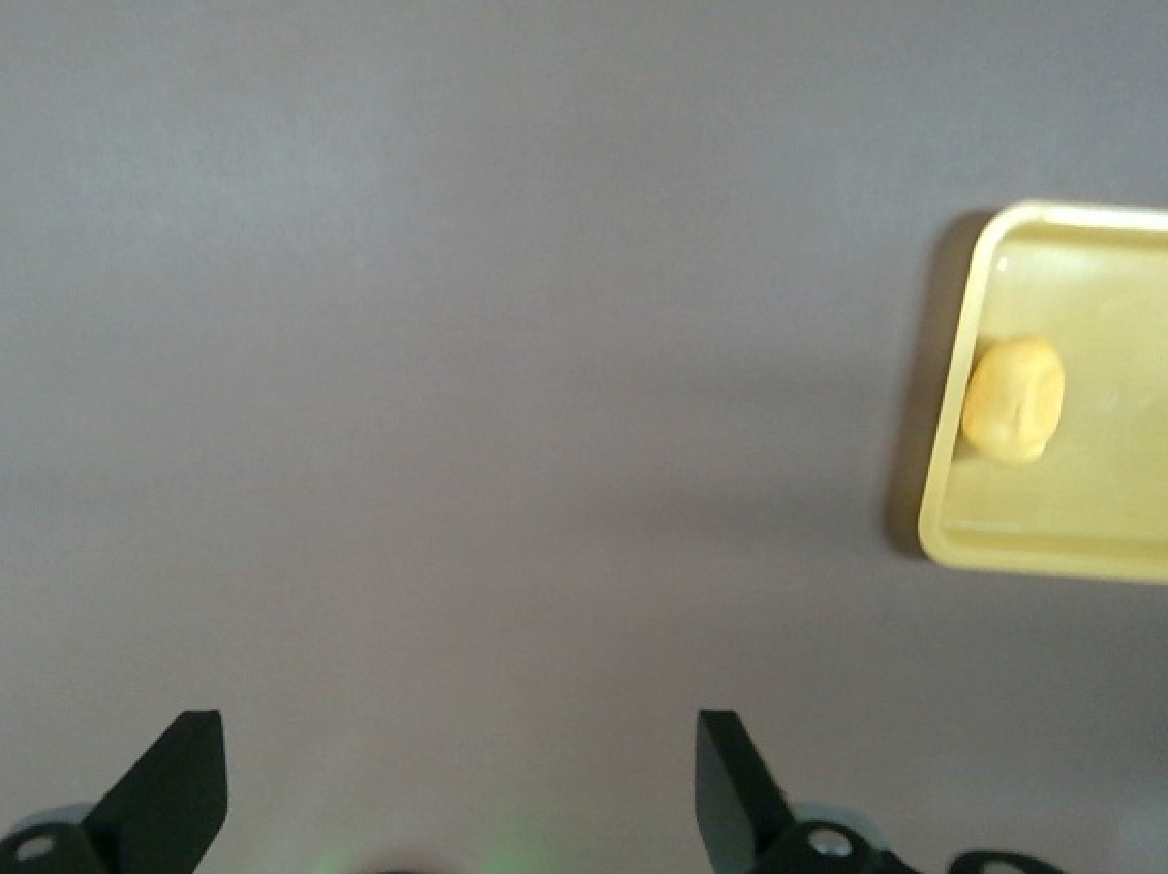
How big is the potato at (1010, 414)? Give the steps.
Physical span ≈ 9.0 cm
Opposite edges: (1002, 462), (1025, 336)
Span in the image = √((1025 - 1002)² + (462 - 336)²) = 128 px
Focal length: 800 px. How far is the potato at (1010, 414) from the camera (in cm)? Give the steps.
Distance = focal length × physical span / span in the image = 800 × 9.0 / 128 = 56.2 cm
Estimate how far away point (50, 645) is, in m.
0.652
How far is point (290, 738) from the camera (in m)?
0.663
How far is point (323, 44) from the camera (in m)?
0.546
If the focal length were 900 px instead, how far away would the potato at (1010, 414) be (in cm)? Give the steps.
Distance = focal length × physical span / span in the image = 900 × 9.0 / 128 = 63.3 cm
